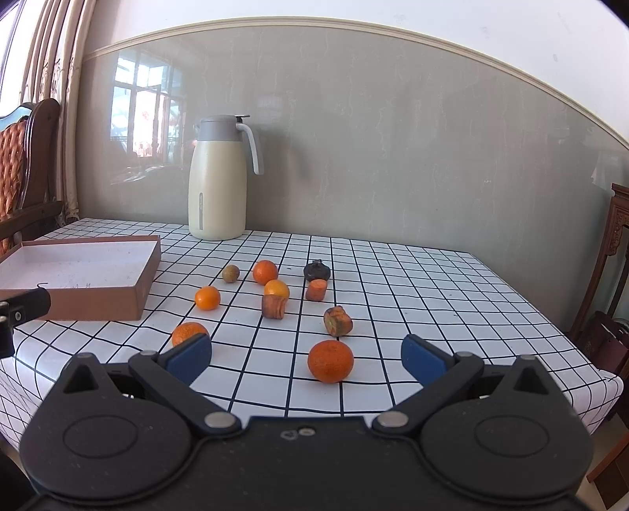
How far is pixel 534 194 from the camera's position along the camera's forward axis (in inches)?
26.48

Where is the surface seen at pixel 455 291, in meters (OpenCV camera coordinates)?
(0.271, 0.043, 0.492)

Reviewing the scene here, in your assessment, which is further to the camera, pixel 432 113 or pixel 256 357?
pixel 432 113

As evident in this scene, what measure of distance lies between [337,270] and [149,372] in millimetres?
480

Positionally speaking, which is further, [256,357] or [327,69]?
[327,69]

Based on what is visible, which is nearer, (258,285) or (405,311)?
(405,311)

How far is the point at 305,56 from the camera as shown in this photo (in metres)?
0.596

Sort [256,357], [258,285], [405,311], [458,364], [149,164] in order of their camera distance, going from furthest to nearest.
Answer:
[149,164] > [258,285] > [405,311] > [256,357] > [458,364]

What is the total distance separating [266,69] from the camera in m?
0.613

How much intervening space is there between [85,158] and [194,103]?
428 mm

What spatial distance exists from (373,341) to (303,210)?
1.545 feet

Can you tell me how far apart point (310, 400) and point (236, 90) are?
71.3 cm

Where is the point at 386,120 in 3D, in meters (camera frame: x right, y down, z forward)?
(0.196, -0.363, 0.646)

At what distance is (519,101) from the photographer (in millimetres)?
579

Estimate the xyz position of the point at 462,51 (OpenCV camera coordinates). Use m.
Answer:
(0.418, -0.583, 0.550)

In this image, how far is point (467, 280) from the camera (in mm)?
549

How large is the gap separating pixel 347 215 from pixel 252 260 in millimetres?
306

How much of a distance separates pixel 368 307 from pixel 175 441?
389 mm

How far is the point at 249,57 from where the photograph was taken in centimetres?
60.0

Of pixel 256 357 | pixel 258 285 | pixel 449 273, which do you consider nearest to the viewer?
pixel 256 357

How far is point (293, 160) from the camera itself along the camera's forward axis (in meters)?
0.696

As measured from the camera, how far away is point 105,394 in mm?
56

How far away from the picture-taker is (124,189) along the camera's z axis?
739 millimetres
